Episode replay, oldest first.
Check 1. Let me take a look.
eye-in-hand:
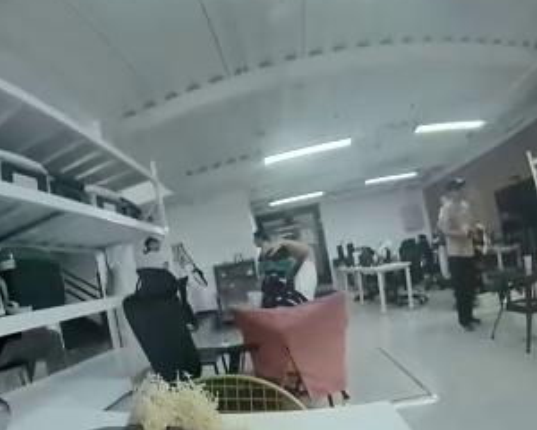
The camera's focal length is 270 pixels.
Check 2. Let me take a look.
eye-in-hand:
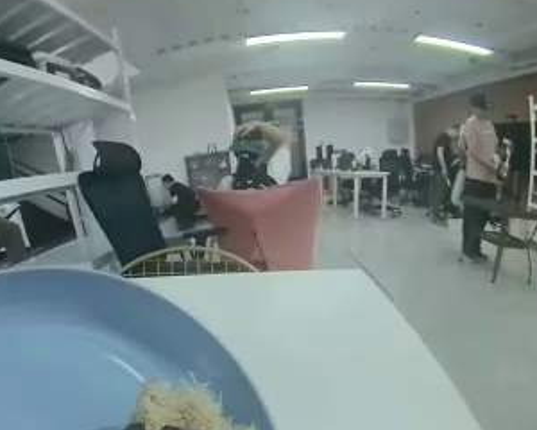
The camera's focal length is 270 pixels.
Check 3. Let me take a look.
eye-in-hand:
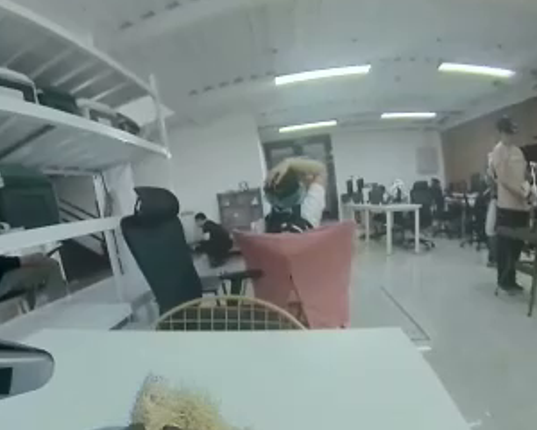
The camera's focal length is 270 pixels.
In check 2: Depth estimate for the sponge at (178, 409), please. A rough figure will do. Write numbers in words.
Nine centimetres.
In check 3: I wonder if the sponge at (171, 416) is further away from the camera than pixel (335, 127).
No.
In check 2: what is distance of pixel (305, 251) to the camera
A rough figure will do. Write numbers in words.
One hundred fifty-five centimetres.
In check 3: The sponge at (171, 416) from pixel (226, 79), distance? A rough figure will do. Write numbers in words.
Four hundred forty-three centimetres.
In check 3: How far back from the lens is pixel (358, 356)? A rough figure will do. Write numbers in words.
Thirty-eight centimetres.
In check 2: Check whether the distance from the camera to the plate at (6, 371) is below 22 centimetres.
Yes.
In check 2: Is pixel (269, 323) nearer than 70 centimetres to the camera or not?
Yes.
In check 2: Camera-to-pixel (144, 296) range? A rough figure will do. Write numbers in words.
Fourteen centimetres.
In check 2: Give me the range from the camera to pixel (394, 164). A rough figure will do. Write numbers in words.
Five hundred thirty centimetres.
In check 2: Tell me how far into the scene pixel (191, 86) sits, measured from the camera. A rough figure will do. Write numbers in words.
Four hundred eighty-two centimetres.
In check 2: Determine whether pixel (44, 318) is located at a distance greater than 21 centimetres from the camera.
No.
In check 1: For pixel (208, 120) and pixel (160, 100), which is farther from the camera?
Pixel (208, 120).
